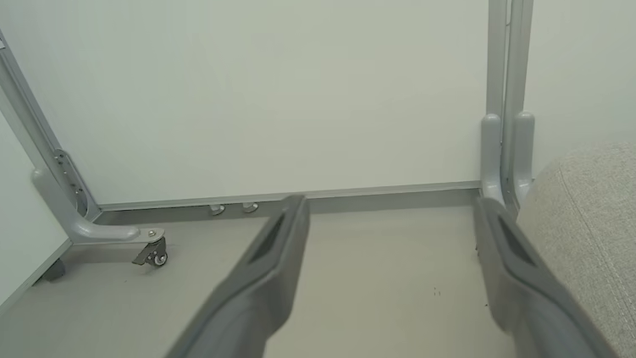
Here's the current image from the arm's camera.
Can you tell how far the spot at [349, 272] is from the camera? Give it in centimeters. Roughly is fine.

84

Straight-line distance, the spot at [338, 64] to the spot at [334, 228]? Give it in centimeters. Roughly is fine.

37

How much extra depth does the spot at [334, 228] have over the spot at [329, 71]? Give it in centimeters. Roughly is fine.

15

For this image, determine the depth of the spot at [385, 324]. Give it in centimeters. Roughly is fine.

71

At what distance from the camera does the spot at [338, 64] appear? Give it in centimeters. Roughly is fine.

80

Need the closer of the spot at [66, 341] and the spot at [85, 218] to the camera.

spot at [66, 341]

Estimate the true distance between the spot at [349, 272] and the spot at [66, 341]. Give it in centimeters. Roughly is fine.

55

